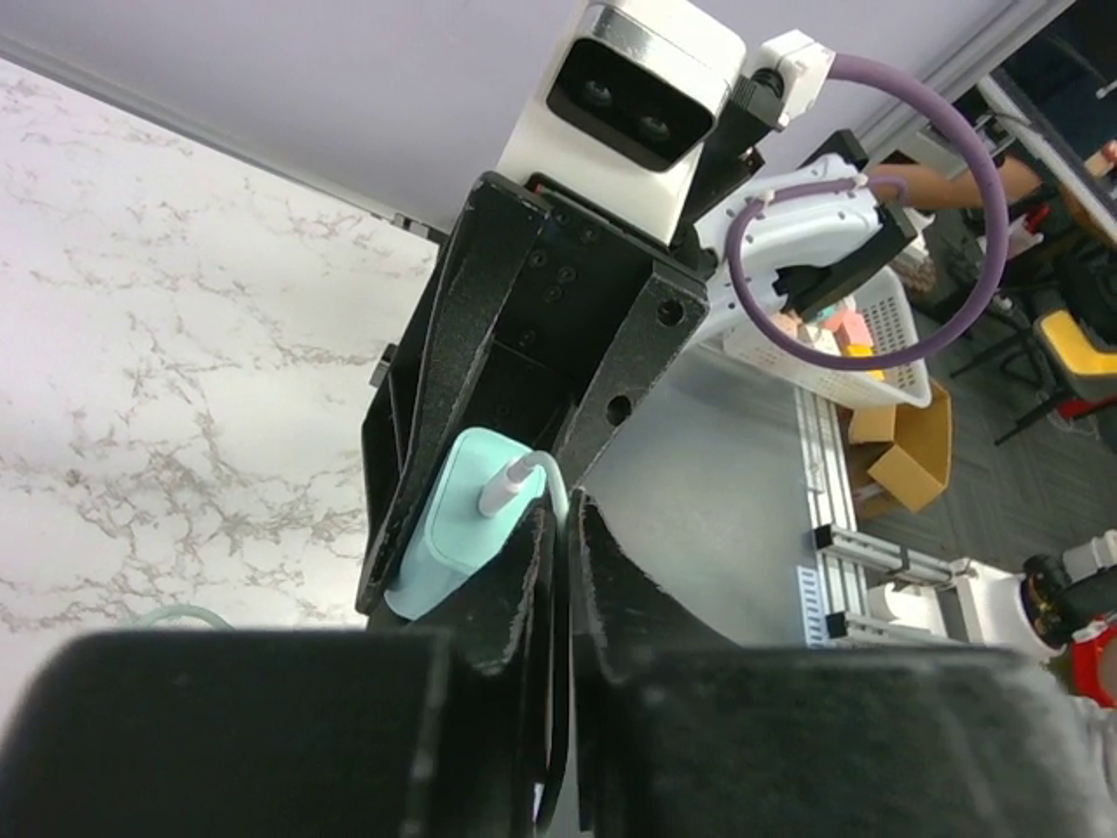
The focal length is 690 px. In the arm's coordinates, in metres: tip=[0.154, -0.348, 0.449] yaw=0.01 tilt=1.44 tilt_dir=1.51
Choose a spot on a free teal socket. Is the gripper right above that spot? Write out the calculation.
Free teal socket: pixel (456, 540)
Going straight down, the gripper lands at: (272, 732)
Error right in the picture ≈ -0.009 m (measured parallel to the ground, though from here the point appears right of the landing spot)
Error up in the picture ≈ 0.005 m
Picture right, in the arm's axes = (cos(yaw), sin(yaw)) = (cos(0.01), sin(0.01)) = (1.000, 0.010)
Picture up, in the arm's axes = (-sin(yaw), cos(yaw)) = (-0.010, 1.000)
Move = error right × picture right + error up × picture up = -0.009 × (1.000, 0.010) + 0.005 × (-0.010, 1.000) = (-0.009, 0.005) m
New position = tip + move = (0.154, -0.348) + (-0.009, 0.005) = (0.145, -0.343) m
Length of the move = √((-0.009)² + 0.005²) = 0.010 m
Lined up (within 0.02 m)? 0.010 < 0.02, so yes
